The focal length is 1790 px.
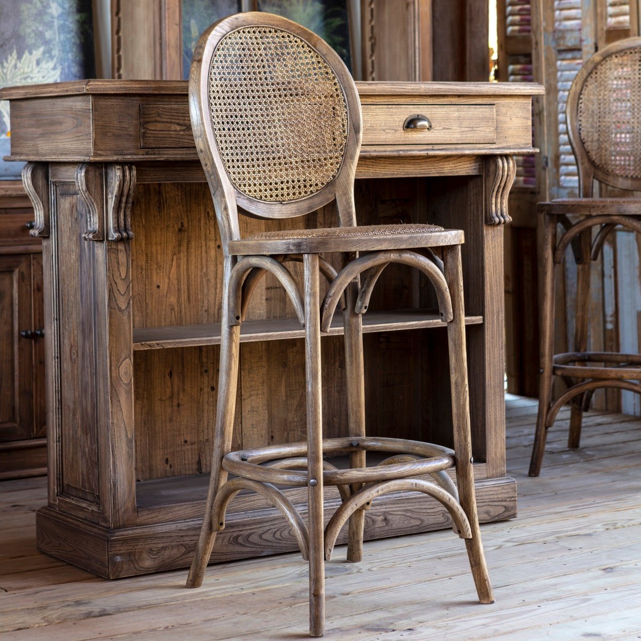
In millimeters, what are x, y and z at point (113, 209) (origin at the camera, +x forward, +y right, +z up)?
(3828, -444, 238)

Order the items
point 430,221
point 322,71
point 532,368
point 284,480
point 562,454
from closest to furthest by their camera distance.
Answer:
1. point 284,480
2. point 322,71
3. point 430,221
4. point 562,454
5. point 532,368

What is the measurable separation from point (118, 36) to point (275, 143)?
2266 mm

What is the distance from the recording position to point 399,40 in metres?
6.75

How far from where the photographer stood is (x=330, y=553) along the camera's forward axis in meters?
3.48

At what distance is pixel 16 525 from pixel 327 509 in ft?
2.95

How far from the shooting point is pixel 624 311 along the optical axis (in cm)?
685

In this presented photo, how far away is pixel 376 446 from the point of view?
380cm

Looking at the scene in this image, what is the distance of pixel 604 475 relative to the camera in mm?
5463

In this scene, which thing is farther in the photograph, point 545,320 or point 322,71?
point 545,320

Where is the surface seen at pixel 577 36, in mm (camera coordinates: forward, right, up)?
(6919, 996, 1100)

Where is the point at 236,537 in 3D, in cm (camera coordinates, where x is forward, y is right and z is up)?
(415, -20, -50)

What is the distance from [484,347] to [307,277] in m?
1.40

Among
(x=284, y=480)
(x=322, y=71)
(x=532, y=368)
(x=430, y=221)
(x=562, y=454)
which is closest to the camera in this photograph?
(x=284, y=480)

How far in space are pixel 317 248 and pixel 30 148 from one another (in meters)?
1.15

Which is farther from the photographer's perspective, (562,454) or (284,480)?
(562,454)

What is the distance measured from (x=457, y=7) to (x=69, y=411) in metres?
3.44

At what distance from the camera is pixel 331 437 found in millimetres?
4998

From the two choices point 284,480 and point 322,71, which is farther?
point 322,71

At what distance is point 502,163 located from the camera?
4570 mm

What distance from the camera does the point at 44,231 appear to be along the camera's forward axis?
4174 millimetres

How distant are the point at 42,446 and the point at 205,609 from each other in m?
2.18

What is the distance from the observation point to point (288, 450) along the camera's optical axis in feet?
12.5
